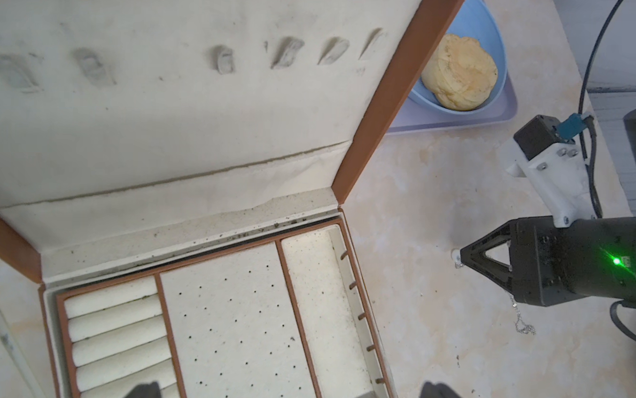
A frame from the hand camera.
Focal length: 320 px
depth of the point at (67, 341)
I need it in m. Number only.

0.177

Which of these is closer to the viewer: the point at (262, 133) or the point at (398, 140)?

point at (262, 133)

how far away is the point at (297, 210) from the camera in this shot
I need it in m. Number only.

0.267

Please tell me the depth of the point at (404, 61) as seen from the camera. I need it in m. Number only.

0.182

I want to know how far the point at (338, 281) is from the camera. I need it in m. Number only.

0.270

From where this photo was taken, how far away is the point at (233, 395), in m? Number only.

0.209

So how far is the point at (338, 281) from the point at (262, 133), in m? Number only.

0.138

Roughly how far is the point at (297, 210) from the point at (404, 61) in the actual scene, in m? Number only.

0.132

